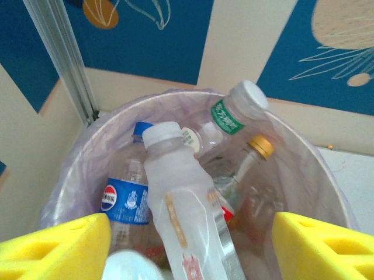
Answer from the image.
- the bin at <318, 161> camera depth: 23.7 centimeters
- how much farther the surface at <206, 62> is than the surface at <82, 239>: 38.3 centimeters
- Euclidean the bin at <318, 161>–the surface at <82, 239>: 23.7 centimeters
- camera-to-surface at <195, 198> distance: 19.5 centimeters
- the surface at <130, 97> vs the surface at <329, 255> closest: the surface at <329, 255>
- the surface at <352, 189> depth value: 56.2 centimeters
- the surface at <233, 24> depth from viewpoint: 38.5 centimeters
